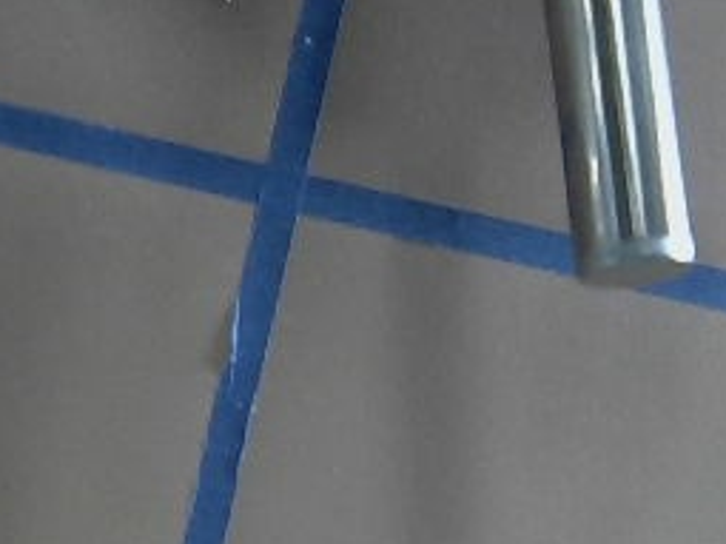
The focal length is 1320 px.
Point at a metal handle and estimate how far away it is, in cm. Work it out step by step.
Position in the image: (605, 41)
Edge pixels: (550, 39), (663, 25)
Size in the image = √((663 − 550)² + (39 − 25)²) = 114 px
Physical size ≈ 1.8 cm
Distance from the camera = focal length × physical size ÷ size in the image = 1320 × 1.8 ÷ 114 = 20.8 cm
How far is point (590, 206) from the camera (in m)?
0.210
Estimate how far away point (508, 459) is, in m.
0.325
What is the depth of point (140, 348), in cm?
32.0
